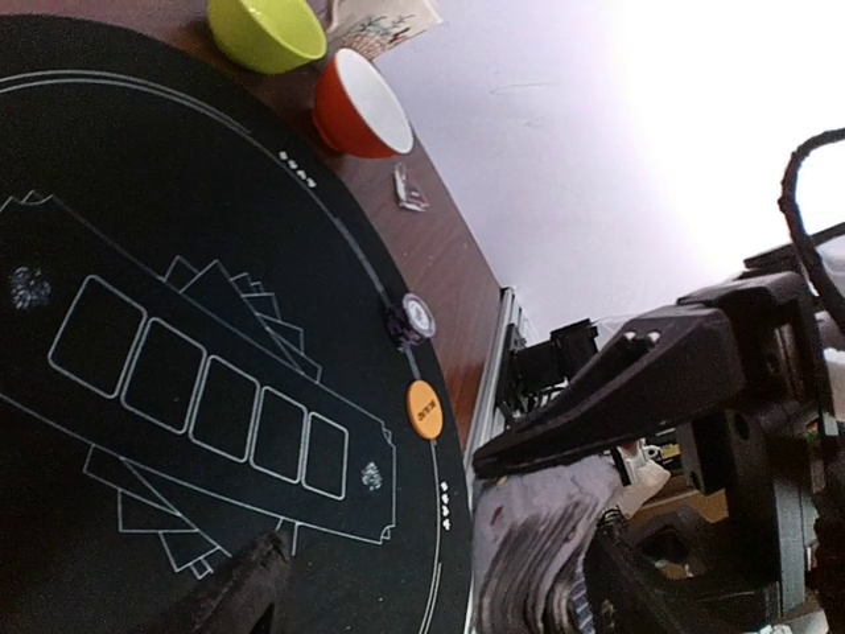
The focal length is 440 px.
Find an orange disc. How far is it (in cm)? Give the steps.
Pixel: (424, 403)
Edges: (415, 382), (434, 437)
Size in pixels = √((434 − 415)² + (437 − 382)²) = 58 px
Real size ≈ 4.7 cm
Distance = focal length × real size / size in pixels = 440 × 4.7 / 58 = 35.7 cm
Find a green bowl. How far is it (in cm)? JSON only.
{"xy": [268, 36], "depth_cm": 25.0}
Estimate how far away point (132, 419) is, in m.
0.150
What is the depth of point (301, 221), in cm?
30.1
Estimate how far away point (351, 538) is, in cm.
23.5
